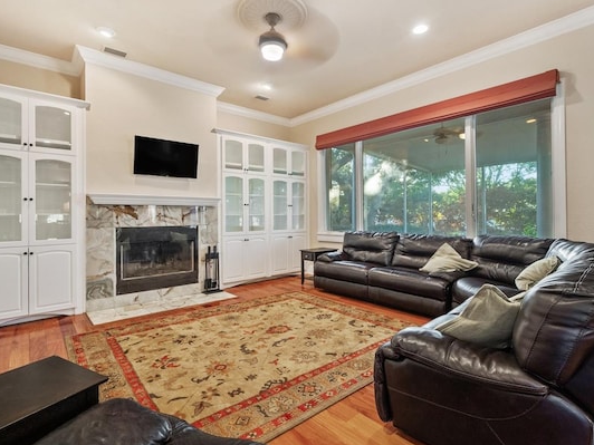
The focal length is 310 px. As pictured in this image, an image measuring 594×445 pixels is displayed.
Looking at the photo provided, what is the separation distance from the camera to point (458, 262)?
3647mm

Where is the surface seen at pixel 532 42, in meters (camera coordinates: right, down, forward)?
(2.59, -1.99, 3.46)

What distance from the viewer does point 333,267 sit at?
4487 mm

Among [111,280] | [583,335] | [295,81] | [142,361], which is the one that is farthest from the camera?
[295,81]

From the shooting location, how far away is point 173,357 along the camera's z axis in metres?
2.50

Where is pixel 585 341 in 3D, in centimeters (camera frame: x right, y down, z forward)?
(98, 41, 108)

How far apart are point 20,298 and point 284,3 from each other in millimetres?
4007

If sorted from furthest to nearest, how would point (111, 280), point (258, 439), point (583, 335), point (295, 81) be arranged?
point (295, 81)
point (111, 280)
point (258, 439)
point (583, 335)

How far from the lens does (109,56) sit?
12.3ft

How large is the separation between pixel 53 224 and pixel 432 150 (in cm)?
500

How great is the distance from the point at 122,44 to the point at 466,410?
4526 millimetres

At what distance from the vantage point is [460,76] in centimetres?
405

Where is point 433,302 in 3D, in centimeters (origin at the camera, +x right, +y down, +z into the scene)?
(147, 86, 339)

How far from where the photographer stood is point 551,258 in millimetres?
2714

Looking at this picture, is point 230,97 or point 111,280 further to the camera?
point 230,97

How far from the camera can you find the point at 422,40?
3575mm

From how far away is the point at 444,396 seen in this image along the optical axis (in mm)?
1382

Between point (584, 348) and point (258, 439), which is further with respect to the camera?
point (258, 439)

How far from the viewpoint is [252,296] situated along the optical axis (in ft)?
14.6

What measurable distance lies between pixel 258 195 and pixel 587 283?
4.65 meters

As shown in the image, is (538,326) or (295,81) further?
(295,81)

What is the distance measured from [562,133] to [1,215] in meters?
6.01

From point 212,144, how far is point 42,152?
2.09 metres
